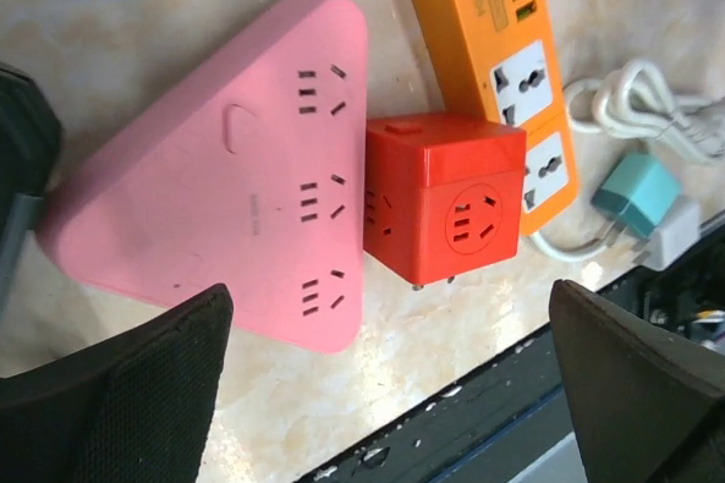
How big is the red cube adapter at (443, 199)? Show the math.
Actual span ≈ 7.5 cm
Edges: (441, 278), (447, 114)
Apparent span = √((447 − 441)² + (278 − 114)²) = 164 px
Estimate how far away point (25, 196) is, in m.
0.136
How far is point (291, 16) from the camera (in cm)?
18.7
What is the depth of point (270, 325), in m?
0.211
